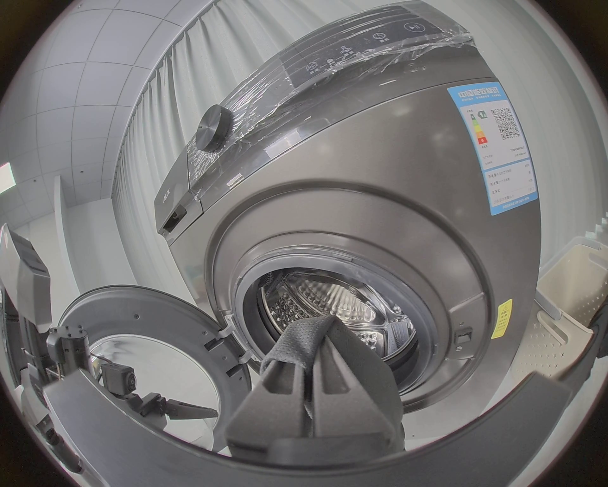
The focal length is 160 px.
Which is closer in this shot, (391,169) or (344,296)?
(391,169)

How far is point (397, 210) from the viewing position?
5.14 inches

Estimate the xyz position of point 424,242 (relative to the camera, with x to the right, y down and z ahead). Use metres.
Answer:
(0.108, -0.001, 0.129)

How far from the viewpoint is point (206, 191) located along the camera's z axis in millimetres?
205

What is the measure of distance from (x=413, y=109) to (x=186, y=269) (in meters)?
0.45

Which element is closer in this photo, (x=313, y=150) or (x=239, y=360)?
(x=313, y=150)

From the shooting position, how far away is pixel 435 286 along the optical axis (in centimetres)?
13.7

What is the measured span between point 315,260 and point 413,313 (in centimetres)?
12.3

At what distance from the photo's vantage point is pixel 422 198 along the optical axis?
4.57 inches

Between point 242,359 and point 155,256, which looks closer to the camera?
point 242,359

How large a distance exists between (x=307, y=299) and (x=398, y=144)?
566 mm

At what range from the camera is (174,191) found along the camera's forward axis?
240mm

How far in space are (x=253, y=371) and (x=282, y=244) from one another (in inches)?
14.72

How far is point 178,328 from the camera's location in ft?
0.78

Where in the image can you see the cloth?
(355,356)

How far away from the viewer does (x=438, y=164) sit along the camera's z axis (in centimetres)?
10.1

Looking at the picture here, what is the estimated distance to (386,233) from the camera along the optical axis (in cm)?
14.4

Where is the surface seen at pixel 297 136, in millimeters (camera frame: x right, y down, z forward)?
(-7, -99, 137)
